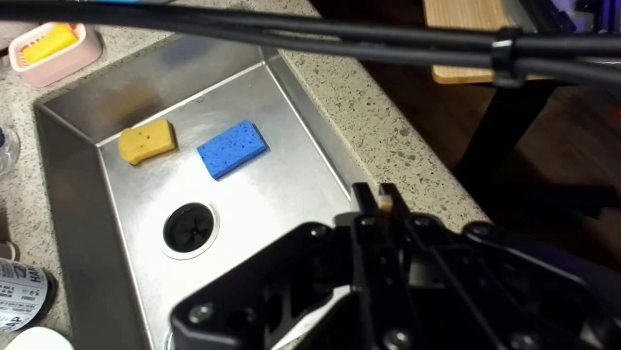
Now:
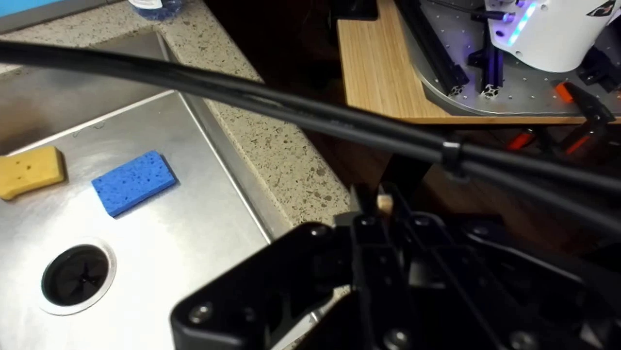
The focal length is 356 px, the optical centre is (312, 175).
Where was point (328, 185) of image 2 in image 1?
[412, 145]
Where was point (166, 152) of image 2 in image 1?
[257, 121]
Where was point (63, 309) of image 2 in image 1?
[179, 255]
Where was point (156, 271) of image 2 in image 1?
[252, 226]
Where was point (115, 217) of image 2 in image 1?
[217, 179]
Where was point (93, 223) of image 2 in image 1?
[200, 184]
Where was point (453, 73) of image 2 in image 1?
[556, 20]
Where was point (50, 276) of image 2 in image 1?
[169, 227]
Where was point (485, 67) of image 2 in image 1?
[598, 12]
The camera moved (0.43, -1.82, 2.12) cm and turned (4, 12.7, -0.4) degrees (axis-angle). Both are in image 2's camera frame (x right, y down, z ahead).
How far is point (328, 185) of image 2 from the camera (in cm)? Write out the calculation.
Same point in image 1: (412, 145)
Lens distortion: small
Without the rotation = (412, 145) rotated by (-4, -12.7, 0.4) degrees = (330, 171)
Parallax in y = 171 - 185 = -14 px
Pixels from centre = 171 - 175 = -4 px
Depth = (focal length * move down - pixels from centre * move ahead) / parallax = (356 * (-1.82) - (-4) * 2.12) / (-14) = (-647.92 - (-8.48)) / (-14) = -639.44 / (-14) = 45.7 cm
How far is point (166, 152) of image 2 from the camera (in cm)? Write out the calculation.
Same point in image 1: (257, 121)
Lens distortion: small
Without the rotation = (257, 121) rotated by (-4, -12.7, 0.4) degrees = (173, 143)
Parallax in y = 143 - 152 = -9 px, too small to triangulate
Estimated depth ≈ 63.1 cm
